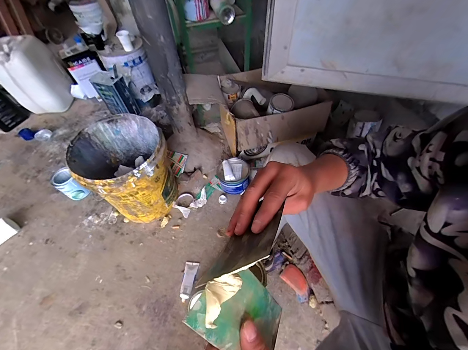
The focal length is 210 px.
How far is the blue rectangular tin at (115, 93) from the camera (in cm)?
123.3
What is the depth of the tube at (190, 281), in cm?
79.2
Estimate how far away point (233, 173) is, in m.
0.945
